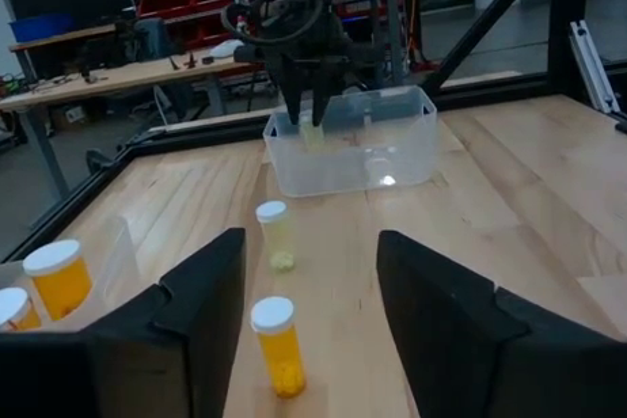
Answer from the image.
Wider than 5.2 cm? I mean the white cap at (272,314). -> No
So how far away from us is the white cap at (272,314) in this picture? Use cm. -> About 26.3 cm from the camera.
